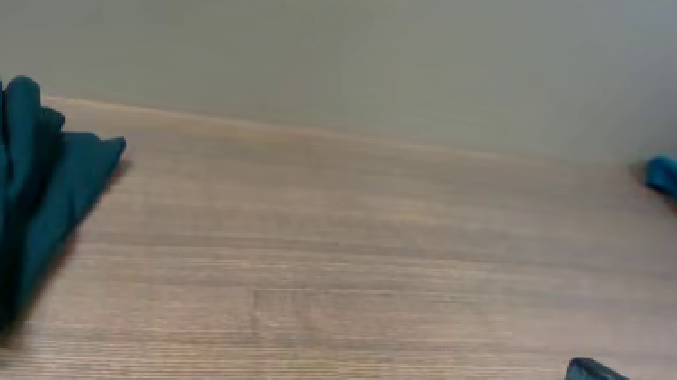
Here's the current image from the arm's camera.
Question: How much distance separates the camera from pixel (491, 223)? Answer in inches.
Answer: Around 22.0 in.

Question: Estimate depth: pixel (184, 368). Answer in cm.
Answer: The camera is 31.4 cm from pixel (184, 368).

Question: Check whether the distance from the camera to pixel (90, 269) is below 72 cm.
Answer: yes

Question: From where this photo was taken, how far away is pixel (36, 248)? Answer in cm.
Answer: About 34.3 cm from the camera.

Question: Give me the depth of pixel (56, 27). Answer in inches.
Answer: 20.7 in or so.

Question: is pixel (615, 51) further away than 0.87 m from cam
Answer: no

